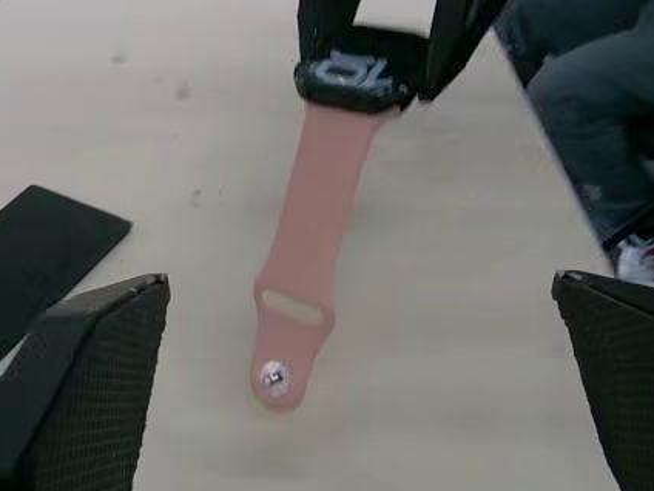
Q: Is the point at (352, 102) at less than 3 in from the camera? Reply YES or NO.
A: NO
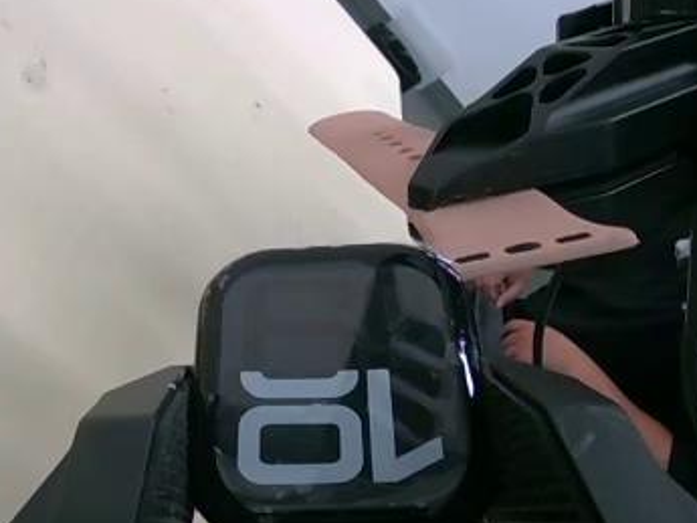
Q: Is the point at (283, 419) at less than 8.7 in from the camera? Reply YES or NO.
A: YES
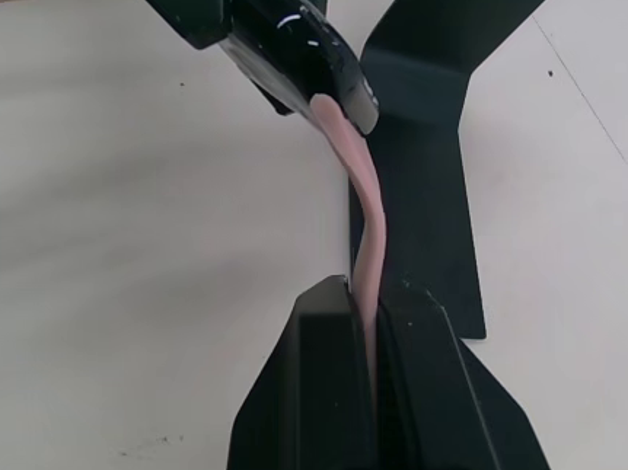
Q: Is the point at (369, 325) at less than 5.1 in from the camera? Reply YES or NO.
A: YES
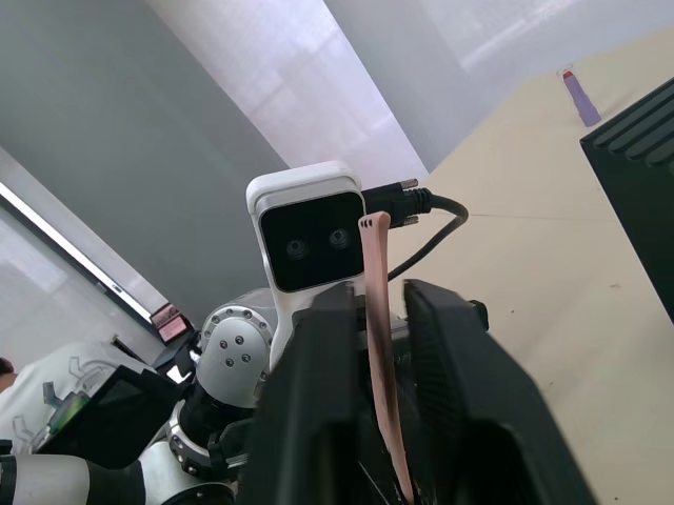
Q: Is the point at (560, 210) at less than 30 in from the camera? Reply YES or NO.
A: YES
